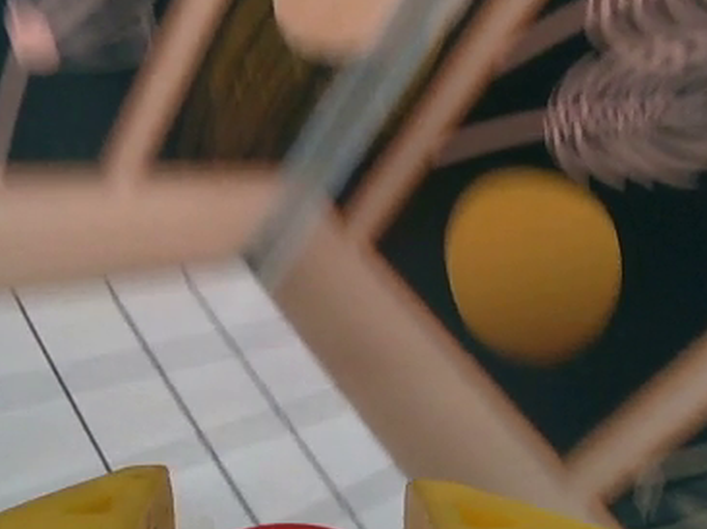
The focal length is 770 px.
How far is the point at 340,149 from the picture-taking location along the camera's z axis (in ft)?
2.85

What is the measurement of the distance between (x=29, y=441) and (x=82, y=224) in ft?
0.75

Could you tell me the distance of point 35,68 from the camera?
559 mm

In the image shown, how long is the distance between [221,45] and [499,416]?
45.4cm

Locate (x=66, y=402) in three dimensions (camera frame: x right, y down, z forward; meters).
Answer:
(-0.241, 0.116, 0.625)

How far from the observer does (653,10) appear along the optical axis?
665 millimetres

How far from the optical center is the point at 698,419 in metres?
0.68

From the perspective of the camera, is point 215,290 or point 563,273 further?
point 215,290

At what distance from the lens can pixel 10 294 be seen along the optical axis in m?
0.68

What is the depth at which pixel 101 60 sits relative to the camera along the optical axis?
59.6 centimetres

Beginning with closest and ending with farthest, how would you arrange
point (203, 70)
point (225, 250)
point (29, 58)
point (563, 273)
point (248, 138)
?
point (29, 58), point (203, 70), point (563, 273), point (248, 138), point (225, 250)

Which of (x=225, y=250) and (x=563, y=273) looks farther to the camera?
(x=225, y=250)

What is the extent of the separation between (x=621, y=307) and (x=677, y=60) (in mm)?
217

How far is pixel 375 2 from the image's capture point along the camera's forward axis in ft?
2.51

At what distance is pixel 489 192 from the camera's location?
0.78m

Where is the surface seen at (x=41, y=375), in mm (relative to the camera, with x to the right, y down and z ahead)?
(-266, 95, 630)

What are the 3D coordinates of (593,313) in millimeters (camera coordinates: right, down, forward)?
(218, 44, 727)

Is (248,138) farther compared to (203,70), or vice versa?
(248,138)

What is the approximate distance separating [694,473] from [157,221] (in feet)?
1.82

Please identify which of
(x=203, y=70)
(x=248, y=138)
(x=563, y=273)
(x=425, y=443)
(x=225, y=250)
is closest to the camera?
(x=203, y=70)

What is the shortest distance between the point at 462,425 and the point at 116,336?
368mm

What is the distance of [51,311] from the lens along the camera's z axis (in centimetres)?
68.9

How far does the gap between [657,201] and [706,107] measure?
8.6 cm
